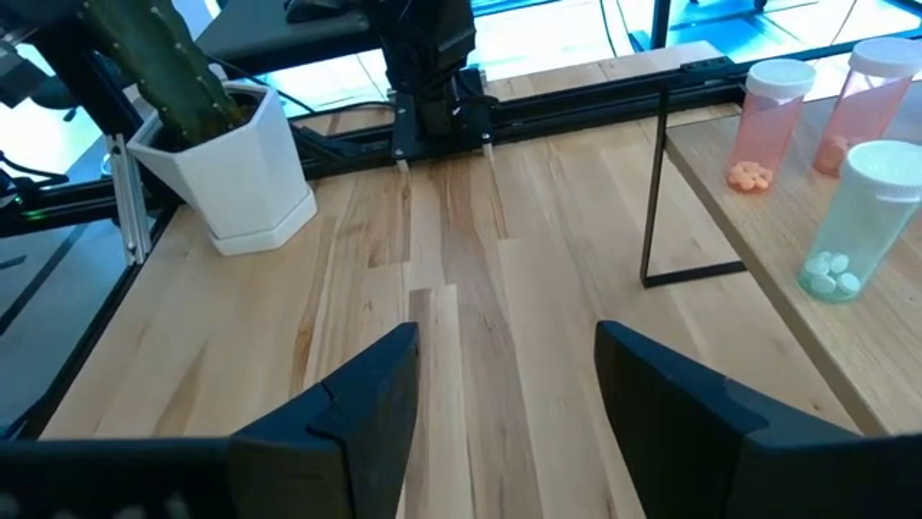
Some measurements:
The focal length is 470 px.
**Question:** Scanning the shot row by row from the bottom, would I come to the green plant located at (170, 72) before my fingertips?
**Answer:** no

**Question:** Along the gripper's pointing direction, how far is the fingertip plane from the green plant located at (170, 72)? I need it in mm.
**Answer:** 330 mm

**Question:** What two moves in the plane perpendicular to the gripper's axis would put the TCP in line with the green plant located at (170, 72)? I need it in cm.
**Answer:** left by 26.8 cm and up by 6.7 cm

